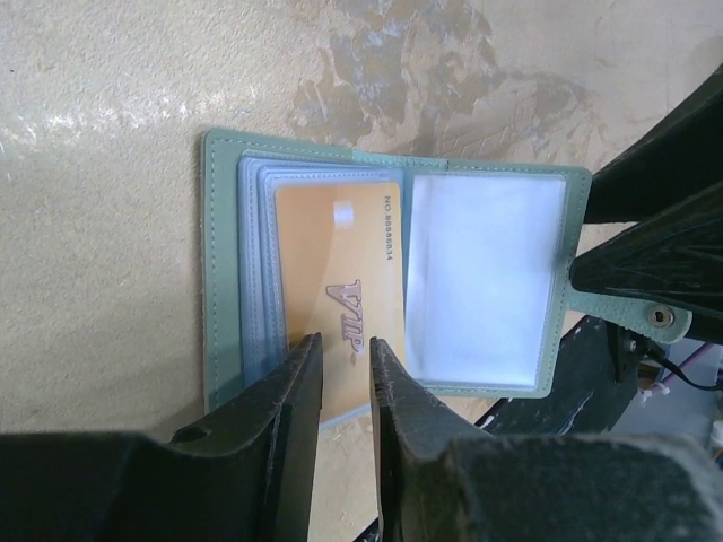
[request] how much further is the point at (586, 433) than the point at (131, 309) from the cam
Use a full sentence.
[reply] Subtracting the depth of the point at (131, 309) from that of the point at (586, 433) gives 22.0 centimetres.
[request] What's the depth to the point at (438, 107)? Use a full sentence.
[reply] The estimated depth of the point at (438, 107) from the camera is 19.9 centimetres.
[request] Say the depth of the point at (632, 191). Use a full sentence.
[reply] The camera's distance to the point at (632, 191) comes out to 18.2 centimetres.
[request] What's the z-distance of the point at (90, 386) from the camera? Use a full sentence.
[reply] In camera coordinates, the point at (90, 386) has a depth of 12.4 centimetres.
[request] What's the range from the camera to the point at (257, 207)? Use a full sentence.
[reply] By my estimate, the point at (257, 207) is 13.9 centimetres from the camera.
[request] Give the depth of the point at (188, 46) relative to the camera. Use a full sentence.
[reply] The distance between the lens and the point at (188, 46) is 12.8 centimetres.
